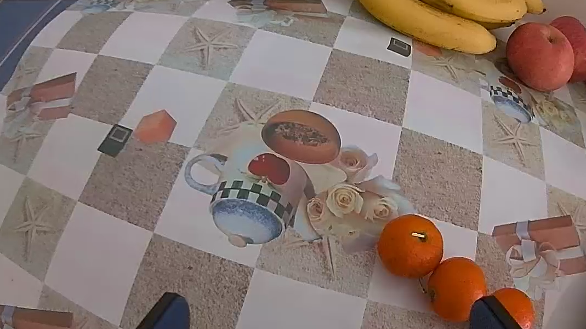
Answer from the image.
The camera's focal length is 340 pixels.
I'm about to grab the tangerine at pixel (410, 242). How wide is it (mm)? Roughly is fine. 36mm
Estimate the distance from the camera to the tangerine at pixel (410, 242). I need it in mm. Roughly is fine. 172mm
